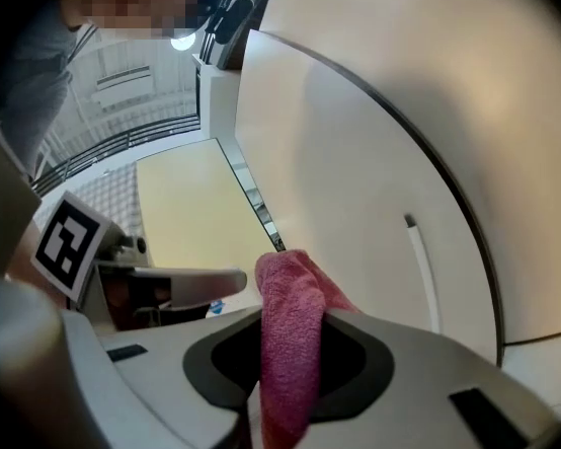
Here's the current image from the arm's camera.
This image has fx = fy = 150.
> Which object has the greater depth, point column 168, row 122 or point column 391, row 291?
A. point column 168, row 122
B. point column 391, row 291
A
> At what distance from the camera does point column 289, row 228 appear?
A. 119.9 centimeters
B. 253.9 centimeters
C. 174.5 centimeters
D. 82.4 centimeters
D
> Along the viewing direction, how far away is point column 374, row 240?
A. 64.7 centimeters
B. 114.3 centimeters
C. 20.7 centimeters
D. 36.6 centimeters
D
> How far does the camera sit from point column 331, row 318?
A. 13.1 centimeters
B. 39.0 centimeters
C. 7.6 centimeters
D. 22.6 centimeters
C
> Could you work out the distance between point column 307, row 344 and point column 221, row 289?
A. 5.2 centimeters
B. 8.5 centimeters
B
